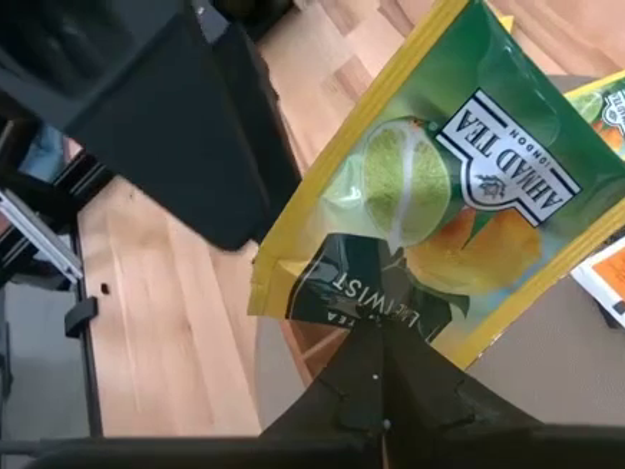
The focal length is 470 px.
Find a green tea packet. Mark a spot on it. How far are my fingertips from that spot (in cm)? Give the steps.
Where the fingertips would meet: pixel (379, 340), depth ≈ 10.9 cm
Green tea packet: pixel (468, 188), depth ≈ 8.9 cm
Forward = object depth − fingertip depth = 8.9 − 10.9 = -2.0 cm
Right of the fingertips ≈ 1.5 cm
Down from the fingertips ≈ -3.2 cm
Straight-line distance = √(forward² + right² + down²) = √((-2.0)² + 1.5² + (-3.2)²) = 4.1 cm
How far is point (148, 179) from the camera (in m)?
0.08
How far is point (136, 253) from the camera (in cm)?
54.1
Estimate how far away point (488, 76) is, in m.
0.08
